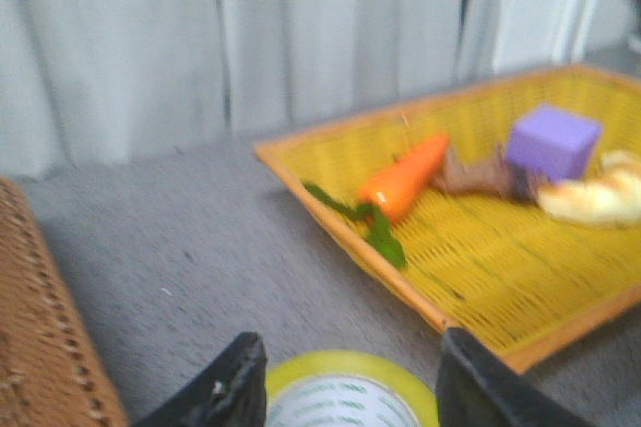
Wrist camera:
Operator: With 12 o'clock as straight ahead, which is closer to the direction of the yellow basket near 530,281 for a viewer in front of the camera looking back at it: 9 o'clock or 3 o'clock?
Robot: 9 o'clock
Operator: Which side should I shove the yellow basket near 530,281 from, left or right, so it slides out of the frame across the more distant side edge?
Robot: right
